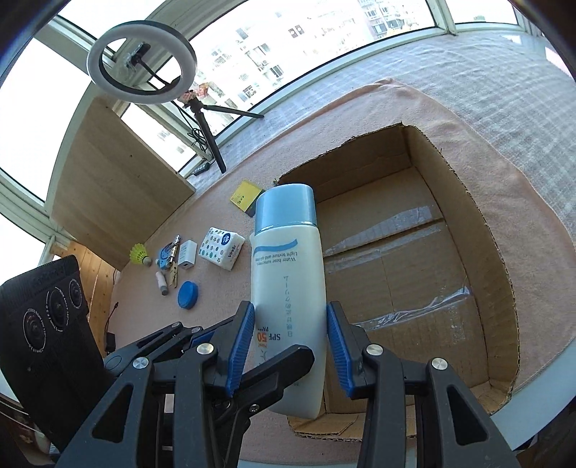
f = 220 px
Query: Name the smaller of the two real objects: the small white case at column 220, row 246 or the blue cap at column 284, row 205.
Result: the blue cap
Query: Which direction, right or left, would a robot push the blue cap at column 284, row 205 to get it to the box at column 414, row 269?
Result: right
Query: Would you say the shuttlecock at column 139, row 255 is closer to the viewer than the blue cap at column 284, row 205, or farther from the viewer?
Result: farther
Query: From the camera's view, to reach the shuttlecock at column 139, row 255, which way must the blue cap at column 284, row 205 travel horizontally?
Result: left
Query: To put the box at column 414, row 269 where the small white case at column 220, row 246 is, should it go right or left in the photo?
Result: left
Query: The small white case at column 220, row 246 doesn't move, so does the box at column 414, row 269 have to travel farther from the camera or closer to the camera to get to it?
Result: farther
